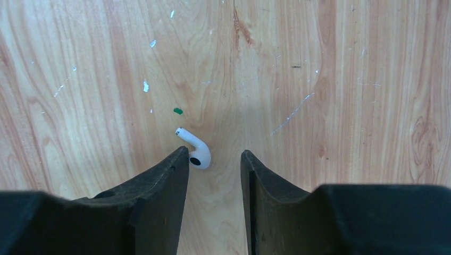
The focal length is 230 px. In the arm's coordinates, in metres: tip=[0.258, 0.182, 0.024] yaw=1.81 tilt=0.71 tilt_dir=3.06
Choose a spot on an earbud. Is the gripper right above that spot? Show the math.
Earbud: at (199, 155)
Going straight down, the gripper lands at: (210, 148)
Offset right in the image ≈ -0.008 m
Offset up in the image ≈ -0.004 m
Image right, in the arm's axes = (cos(yaw), sin(yaw)) = (cos(1.81), sin(1.81)) = (-0.237, 0.972)
Image up, in the arm's axes = (-sin(yaw), cos(yaw)) = (-0.972, -0.237)
Move = offset right · image right + offset up · image up = -0.008 · (-0.237, 0.972) + (-0.004) · (-0.972, -0.237) = (0.006, -0.007) m
Target = tip + move = (0.258, 0.182) + (0.006, -0.007) = (0.264, 0.175) m
Length of the move = √(0.006² + (-0.007)²) = 0.009 m
Lined up (within 0.02 m)? 0.009 < 0.02, so yes
